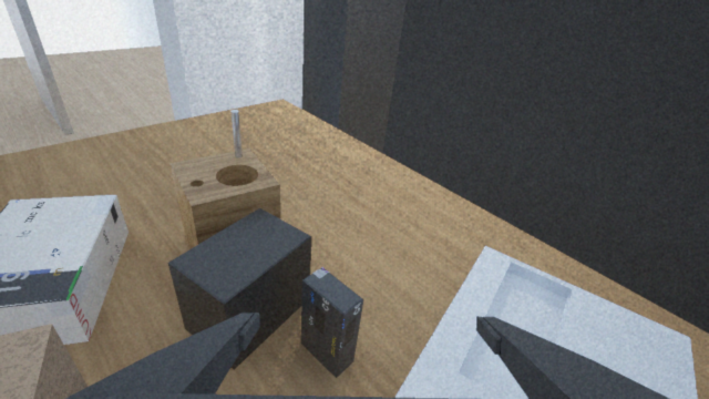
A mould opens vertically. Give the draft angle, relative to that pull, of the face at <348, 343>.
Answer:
approximately 0 deg
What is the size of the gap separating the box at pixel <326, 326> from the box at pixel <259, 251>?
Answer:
approximately 2.1cm
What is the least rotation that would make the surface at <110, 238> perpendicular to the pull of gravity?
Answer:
approximately 90 deg
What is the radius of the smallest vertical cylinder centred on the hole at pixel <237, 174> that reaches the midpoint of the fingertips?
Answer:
approximately 17.4cm
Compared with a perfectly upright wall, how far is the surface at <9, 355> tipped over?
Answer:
approximately 90 deg
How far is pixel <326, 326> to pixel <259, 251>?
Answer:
approximately 6.3cm
